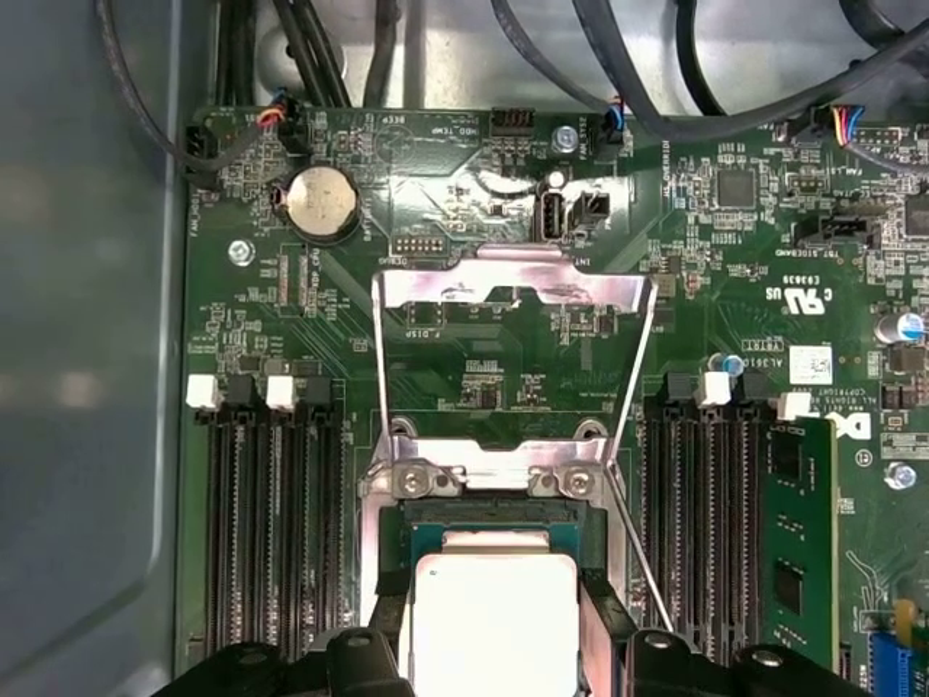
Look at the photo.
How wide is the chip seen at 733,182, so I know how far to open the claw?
11 mm
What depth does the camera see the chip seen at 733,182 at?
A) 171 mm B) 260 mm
A)
